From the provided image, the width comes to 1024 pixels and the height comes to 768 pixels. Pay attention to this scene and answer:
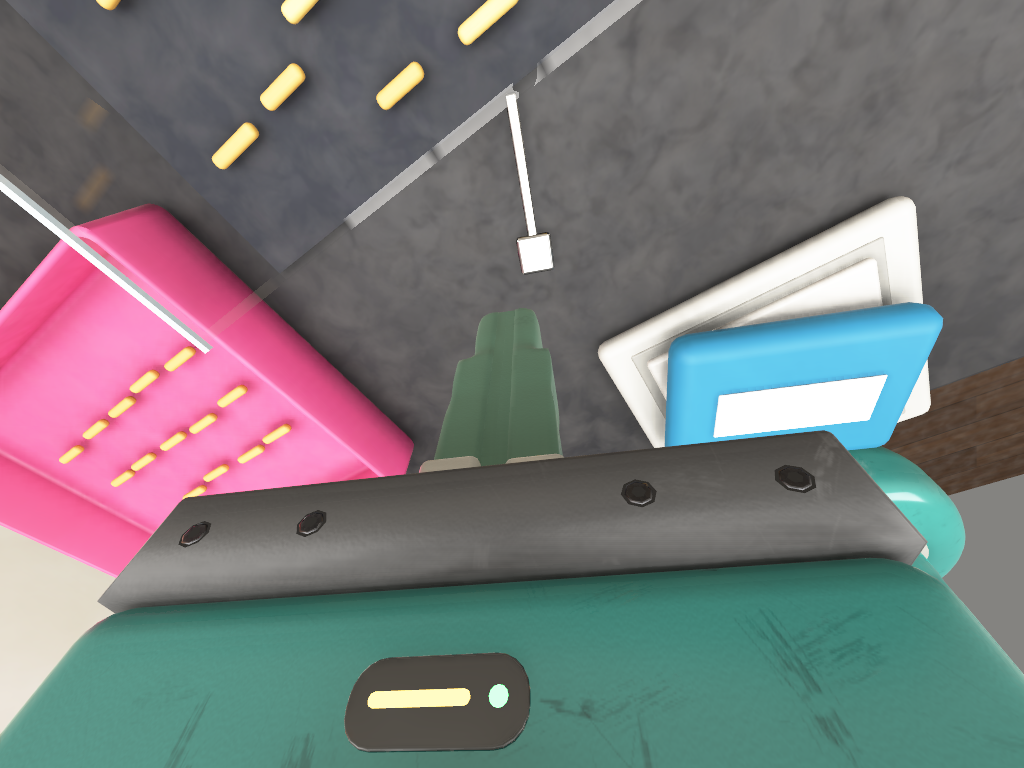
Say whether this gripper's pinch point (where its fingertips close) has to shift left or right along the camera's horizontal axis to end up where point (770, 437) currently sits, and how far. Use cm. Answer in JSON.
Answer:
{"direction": "right", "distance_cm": 3.9}

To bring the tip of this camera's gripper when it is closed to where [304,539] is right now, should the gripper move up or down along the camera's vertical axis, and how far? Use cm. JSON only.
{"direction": "down", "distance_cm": 4.2}

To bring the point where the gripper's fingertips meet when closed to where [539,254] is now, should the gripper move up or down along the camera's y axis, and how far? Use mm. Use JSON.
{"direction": "up", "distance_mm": 116}

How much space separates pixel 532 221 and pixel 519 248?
0.029 meters

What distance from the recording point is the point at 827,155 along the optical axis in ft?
1.230

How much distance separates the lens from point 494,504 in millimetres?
62

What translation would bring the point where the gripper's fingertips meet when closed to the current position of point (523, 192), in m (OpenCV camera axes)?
(0.011, -0.165, 0.243)

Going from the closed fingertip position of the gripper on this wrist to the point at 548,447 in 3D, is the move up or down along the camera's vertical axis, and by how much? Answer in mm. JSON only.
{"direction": "down", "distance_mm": 31}

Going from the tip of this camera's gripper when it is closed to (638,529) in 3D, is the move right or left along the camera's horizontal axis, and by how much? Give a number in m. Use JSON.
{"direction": "right", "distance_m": 0.017}

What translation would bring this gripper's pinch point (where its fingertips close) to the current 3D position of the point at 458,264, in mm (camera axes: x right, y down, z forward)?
(-57, -110, 291)

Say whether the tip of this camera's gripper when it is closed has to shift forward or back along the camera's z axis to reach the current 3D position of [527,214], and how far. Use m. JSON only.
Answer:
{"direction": "forward", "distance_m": 0.255}

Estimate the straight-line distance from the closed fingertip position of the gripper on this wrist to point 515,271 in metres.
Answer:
0.312

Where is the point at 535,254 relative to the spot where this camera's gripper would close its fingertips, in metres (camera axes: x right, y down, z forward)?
(0.024, -0.116, 0.275)

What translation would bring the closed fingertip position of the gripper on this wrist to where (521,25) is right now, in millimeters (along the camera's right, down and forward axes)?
(7, -261, 170)

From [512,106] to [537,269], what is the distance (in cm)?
14.5

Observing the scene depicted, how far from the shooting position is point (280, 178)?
39.0 centimetres

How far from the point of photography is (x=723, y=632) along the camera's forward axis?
4.2cm

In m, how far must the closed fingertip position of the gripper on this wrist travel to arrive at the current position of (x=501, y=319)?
0.012

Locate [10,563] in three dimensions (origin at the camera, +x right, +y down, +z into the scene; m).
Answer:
(-1.331, 0.476, 1.095)
